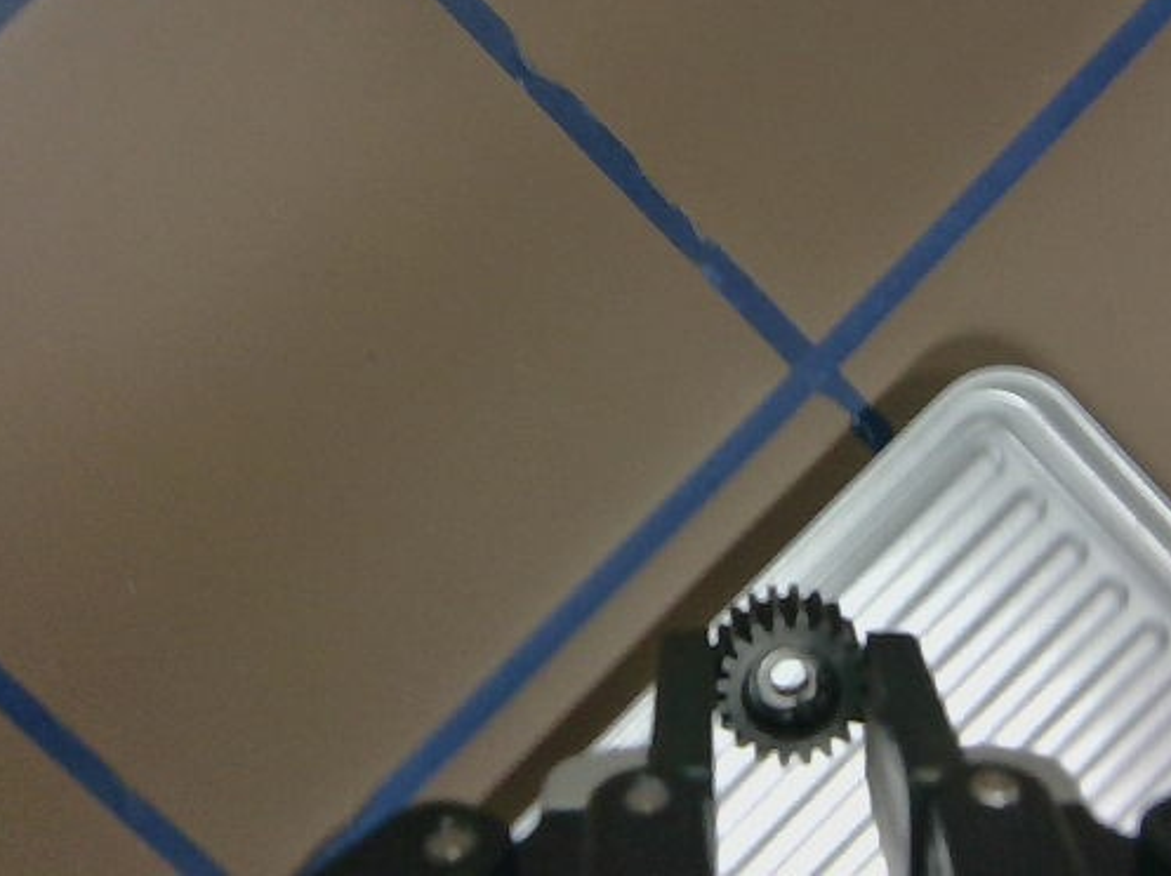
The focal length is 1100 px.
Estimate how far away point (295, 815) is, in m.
0.334
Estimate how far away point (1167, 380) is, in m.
0.349
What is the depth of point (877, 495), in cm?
34.1
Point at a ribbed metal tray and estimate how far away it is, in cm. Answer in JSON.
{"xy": [1092, 641], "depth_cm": 35.0}
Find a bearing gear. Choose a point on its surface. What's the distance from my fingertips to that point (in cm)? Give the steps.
Where the fingertips would meet: at (787, 705), depth ≈ 16.0 cm
Bearing gear: at (788, 651), depth ≈ 14.8 cm
Forward = object depth - fingertip depth = 14.8 - 16.0 = -1.2 cm
Right of the fingertips ≈ -0.1 cm
Down from the fingertips ≈ -1.2 cm
Total distance = √(forward² + right² + down²) = √((-1.2)² + (-0.1)² + (-1.2)²) = 1.7 cm
